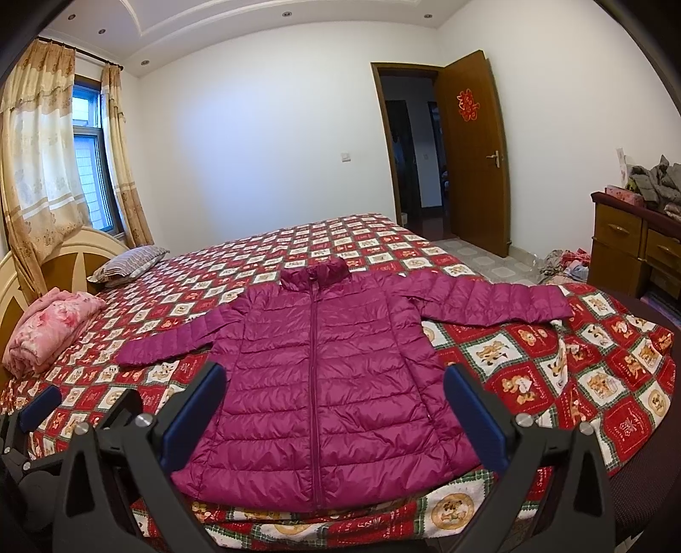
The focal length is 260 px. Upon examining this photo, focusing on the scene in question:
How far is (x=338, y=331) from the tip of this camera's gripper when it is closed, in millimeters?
397

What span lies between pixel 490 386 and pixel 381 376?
0.17 m

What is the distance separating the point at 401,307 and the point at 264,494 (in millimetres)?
445

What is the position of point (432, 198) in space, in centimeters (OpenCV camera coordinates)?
(160.7, -157.1, 402.0)

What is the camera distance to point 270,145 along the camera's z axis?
7.087ft

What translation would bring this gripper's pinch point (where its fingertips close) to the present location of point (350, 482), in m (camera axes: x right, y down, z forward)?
(0.014, 0.189, 0.121)

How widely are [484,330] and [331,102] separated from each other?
2.51 m

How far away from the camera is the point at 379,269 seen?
0.80 meters

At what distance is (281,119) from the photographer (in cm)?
206.9

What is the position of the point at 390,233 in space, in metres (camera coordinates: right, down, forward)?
(0.249, -0.272, 1.180)

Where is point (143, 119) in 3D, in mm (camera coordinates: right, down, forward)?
(-2051, -1829, 1725)

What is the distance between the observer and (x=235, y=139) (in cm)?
208.0

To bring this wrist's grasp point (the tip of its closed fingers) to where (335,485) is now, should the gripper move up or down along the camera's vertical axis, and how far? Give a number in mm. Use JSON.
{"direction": "down", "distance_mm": 194}

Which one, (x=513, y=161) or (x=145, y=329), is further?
(x=513, y=161)

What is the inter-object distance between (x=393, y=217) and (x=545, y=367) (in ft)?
8.06

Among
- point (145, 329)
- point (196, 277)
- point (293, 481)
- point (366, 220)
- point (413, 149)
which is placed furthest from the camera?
point (413, 149)

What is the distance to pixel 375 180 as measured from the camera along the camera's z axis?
7.938 feet

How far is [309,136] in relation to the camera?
7.139 feet

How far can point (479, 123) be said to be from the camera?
68.87 inches

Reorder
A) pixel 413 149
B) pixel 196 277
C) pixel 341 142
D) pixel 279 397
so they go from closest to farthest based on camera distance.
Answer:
pixel 279 397 < pixel 196 277 < pixel 341 142 < pixel 413 149

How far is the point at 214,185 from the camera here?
223.0 centimetres

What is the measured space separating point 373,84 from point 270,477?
9.556ft

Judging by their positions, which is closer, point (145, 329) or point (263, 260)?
point (145, 329)

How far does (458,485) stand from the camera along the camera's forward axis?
0.21 meters

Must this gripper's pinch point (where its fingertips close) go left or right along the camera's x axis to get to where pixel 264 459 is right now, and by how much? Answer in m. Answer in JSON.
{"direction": "left", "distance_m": 0.098}

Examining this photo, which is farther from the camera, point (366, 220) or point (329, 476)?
point (366, 220)

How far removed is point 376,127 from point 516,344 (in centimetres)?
249.5
